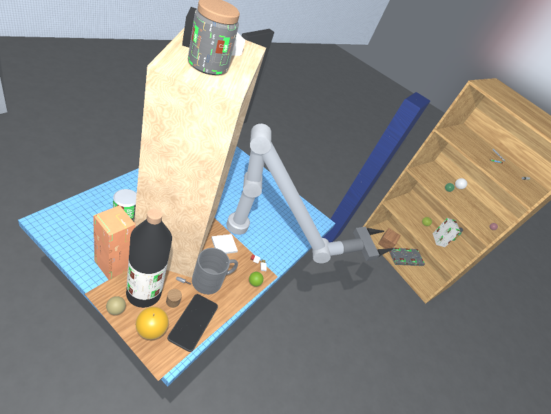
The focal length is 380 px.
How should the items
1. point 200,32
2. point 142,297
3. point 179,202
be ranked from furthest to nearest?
point 142,297
point 179,202
point 200,32

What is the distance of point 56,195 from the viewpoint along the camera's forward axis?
2.14m

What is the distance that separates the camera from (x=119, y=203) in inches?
39.90

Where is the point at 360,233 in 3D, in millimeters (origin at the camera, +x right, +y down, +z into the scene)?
(284, 88, 1268)

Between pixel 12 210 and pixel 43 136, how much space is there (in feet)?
2.07

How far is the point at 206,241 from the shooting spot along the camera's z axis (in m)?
1.17

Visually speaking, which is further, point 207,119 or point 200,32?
point 207,119

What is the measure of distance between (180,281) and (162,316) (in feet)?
0.50

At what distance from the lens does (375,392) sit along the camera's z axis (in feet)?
6.33

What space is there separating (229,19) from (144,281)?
23.09 inches

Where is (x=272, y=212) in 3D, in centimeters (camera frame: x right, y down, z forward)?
(-1.1, 2.1, 134.5)

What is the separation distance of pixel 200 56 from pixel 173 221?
15.70 inches

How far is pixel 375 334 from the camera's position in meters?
2.17

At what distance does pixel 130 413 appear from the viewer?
1.54 m

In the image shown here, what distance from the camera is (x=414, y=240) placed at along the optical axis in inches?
109.09

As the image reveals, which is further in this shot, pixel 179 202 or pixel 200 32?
pixel 179 202

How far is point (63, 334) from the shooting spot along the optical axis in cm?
166.5
